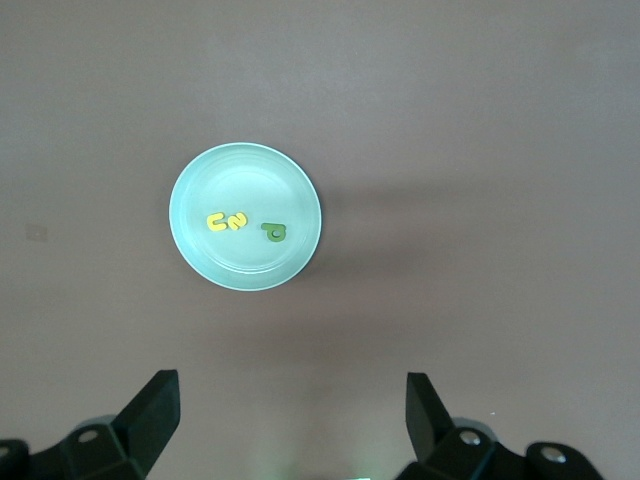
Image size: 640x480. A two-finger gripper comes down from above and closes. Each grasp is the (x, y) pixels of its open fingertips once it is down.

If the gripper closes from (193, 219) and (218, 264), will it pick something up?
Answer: No

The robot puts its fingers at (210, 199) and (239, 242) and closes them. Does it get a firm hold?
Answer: Yes

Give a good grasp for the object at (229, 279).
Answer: [[236, 199], [237, 241]]

